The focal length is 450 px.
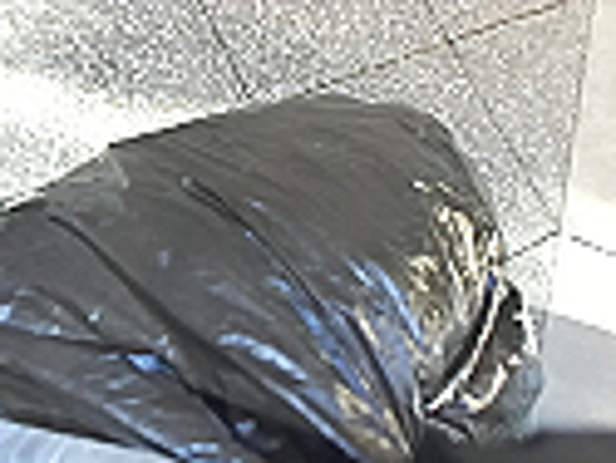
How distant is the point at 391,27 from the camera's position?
3.888 ft

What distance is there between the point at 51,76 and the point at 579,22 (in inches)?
56.78

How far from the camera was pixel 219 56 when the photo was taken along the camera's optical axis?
1036 mm

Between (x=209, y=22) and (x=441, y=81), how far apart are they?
0.599 metres

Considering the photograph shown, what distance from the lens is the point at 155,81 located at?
985 mm

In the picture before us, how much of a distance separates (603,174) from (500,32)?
48.0 centimetres

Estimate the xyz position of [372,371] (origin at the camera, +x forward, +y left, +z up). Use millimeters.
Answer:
(125, -18, -39)

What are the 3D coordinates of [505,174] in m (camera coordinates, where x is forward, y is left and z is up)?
(1.146, -0.494, 0.143)

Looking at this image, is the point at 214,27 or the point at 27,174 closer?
the point at 27,174

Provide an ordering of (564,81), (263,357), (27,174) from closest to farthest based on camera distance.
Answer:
(263,357) → (27,174) → (564,81)

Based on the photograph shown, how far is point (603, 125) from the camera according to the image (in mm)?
1273

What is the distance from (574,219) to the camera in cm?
116.5

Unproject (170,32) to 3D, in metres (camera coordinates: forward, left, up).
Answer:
(1.025, 0.320, 0.464)

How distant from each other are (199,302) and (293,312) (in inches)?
1.06

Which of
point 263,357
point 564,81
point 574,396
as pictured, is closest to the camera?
point 263,357

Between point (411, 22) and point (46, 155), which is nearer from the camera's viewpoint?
point (46, 155)

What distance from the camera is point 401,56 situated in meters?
1.161

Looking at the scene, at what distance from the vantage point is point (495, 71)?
1.222 metres

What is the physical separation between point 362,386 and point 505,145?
1188 millimetres

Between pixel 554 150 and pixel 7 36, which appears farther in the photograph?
pixel 554 150

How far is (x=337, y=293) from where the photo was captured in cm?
13.1

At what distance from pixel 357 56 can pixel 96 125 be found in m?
0.642

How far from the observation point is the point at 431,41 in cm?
120.1
